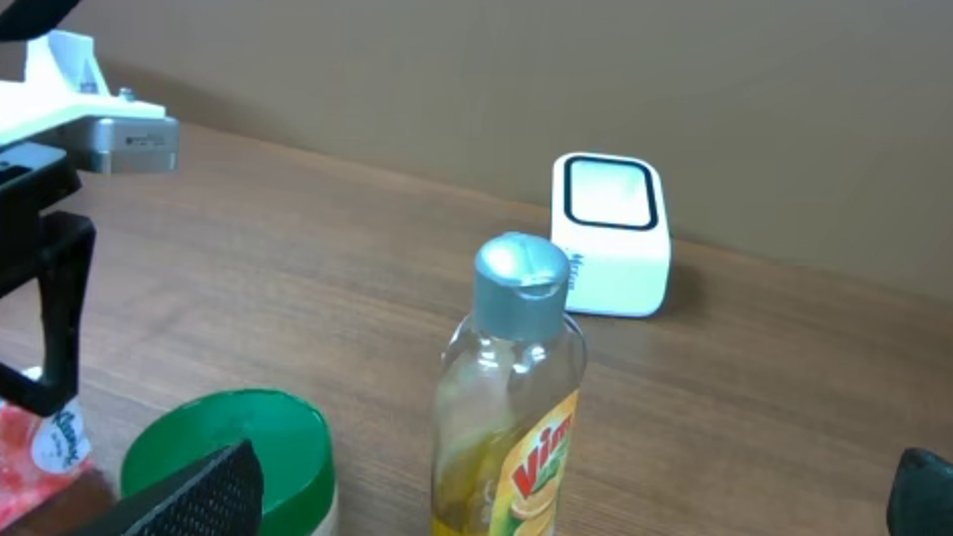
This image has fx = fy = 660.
With respect to the gripper tips, the lateral displacement of the bottle at pixel (516, 351) is 0.020 meters left.
Along where the gripper points, the separation between its tips and the bottle at pixel (516, 351) is 0.104 meters.
